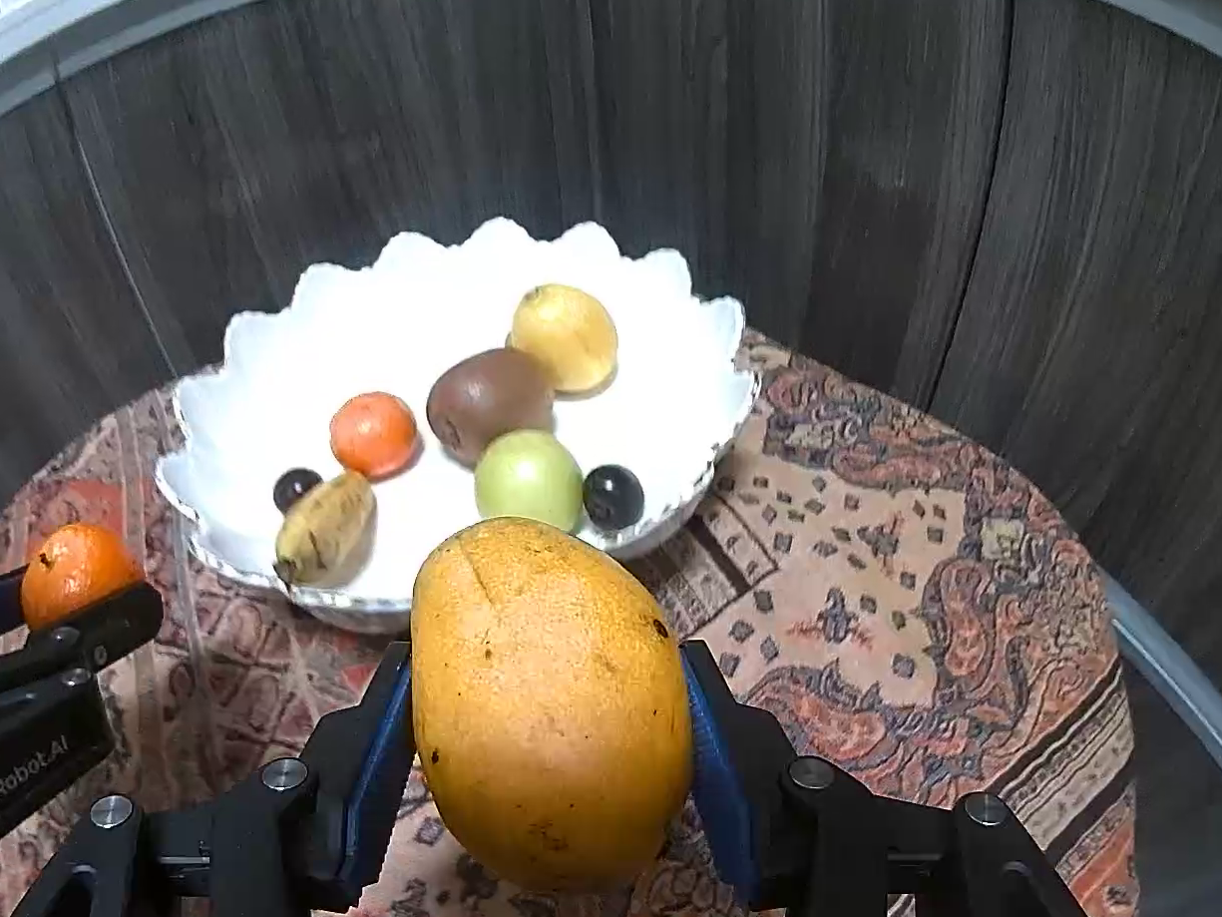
Input: Quick one: is the orange near column 373, row 430 under 70 millimetres wide? Return JSON.
Output: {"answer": true}
Input: So how far is the patterned paisley cloth near column 877, row 583 from the orange near column 373, row 430 (millimeters)? No need to be exact. Return JSON.
Output: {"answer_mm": 245}
Input: What's the camera depth reading for the patterned paisley cloth near column 877, row 583 (millimeters)? No need to be exact. Return JSON.
Output: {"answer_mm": 238}
